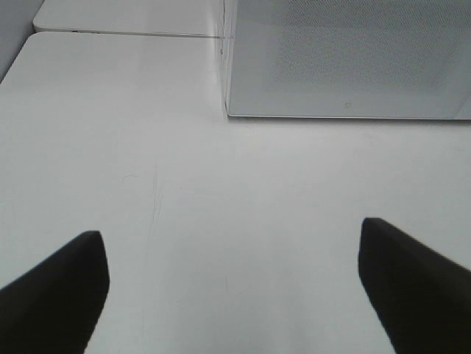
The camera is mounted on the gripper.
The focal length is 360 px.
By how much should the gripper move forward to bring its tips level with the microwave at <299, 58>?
37.6 cm along the approach axis.
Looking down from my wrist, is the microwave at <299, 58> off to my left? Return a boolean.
false
